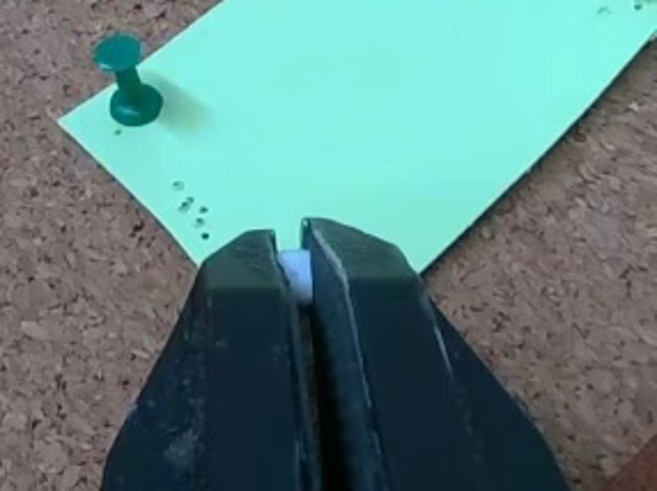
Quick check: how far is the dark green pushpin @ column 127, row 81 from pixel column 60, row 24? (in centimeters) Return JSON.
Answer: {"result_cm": 2.3}
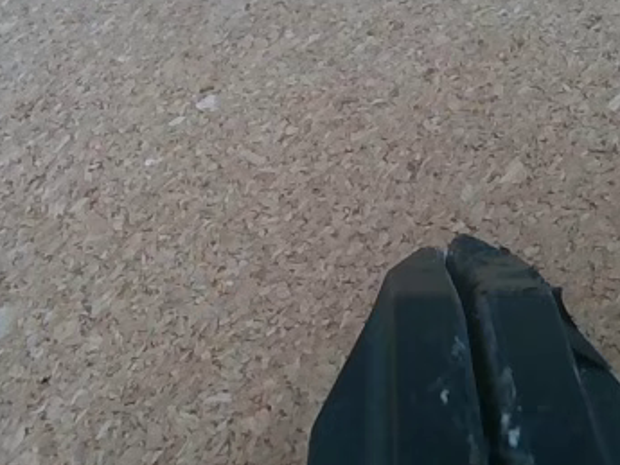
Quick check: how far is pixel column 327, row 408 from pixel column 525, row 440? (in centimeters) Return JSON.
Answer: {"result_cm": 2.4}
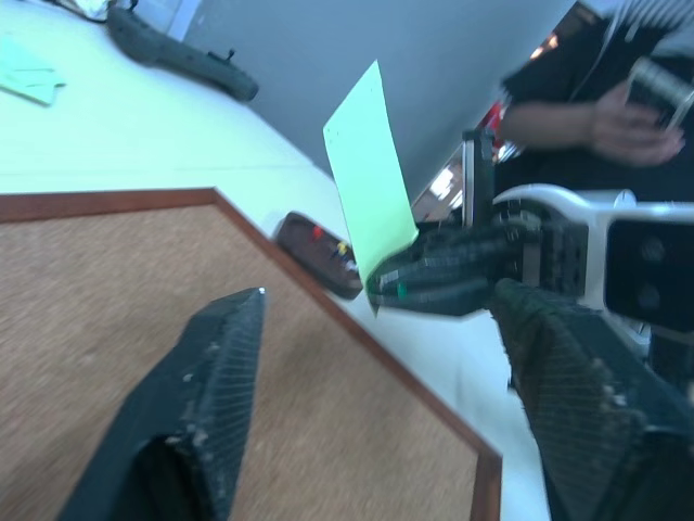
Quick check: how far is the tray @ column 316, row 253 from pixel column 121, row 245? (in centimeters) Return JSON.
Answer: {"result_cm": 17.7}
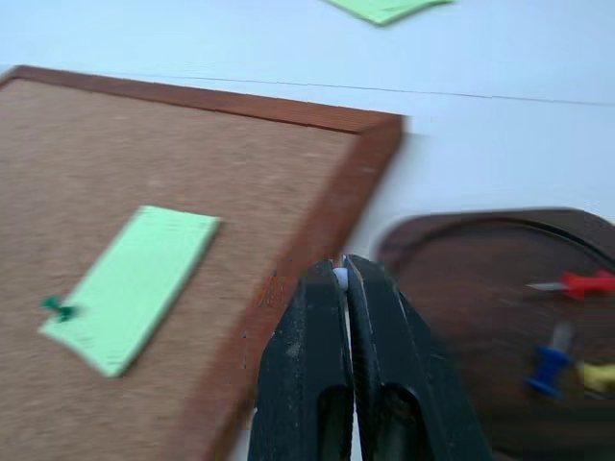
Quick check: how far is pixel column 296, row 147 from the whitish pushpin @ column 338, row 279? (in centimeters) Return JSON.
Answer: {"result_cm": 12.4}
